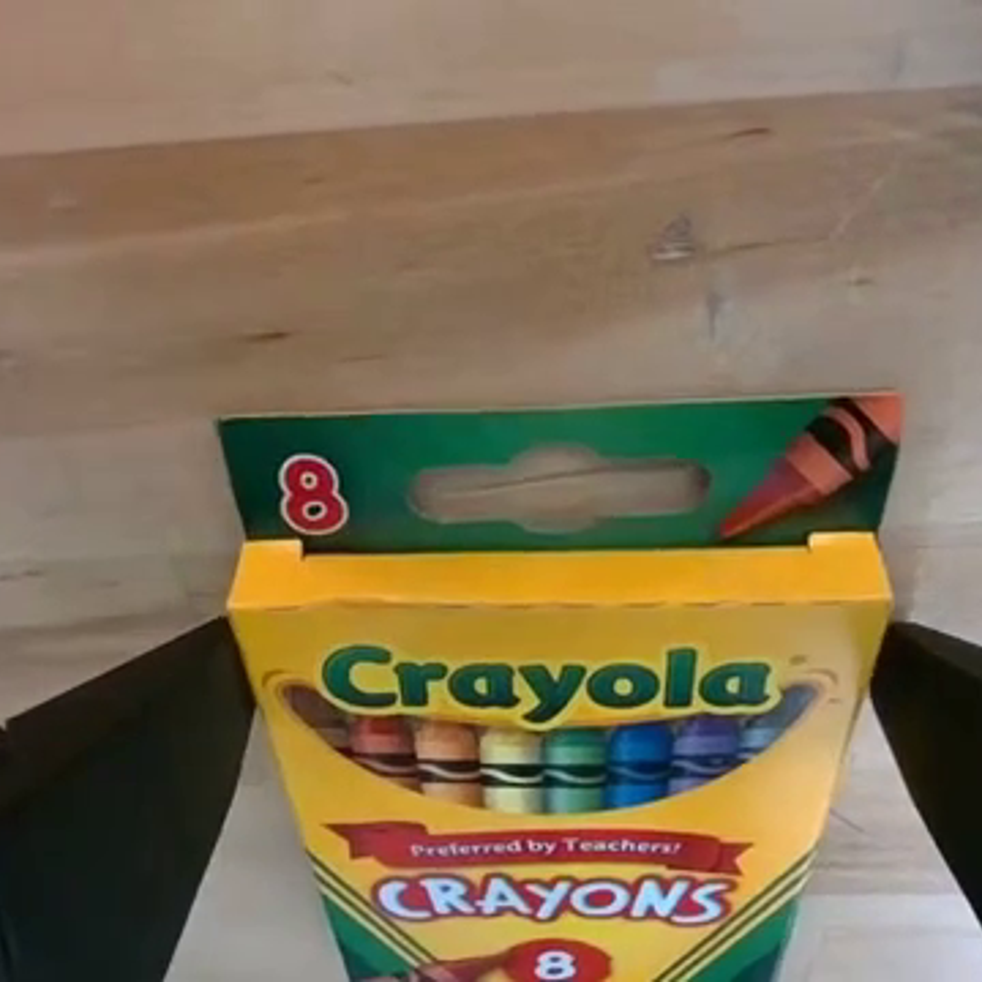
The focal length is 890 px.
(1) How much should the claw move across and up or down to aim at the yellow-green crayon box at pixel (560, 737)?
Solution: The sideways and vertical offset from the gripper's axis to the yellow-green crayon box at pixel (560, 737) is 0.1 inches left and 0.2 inches down.
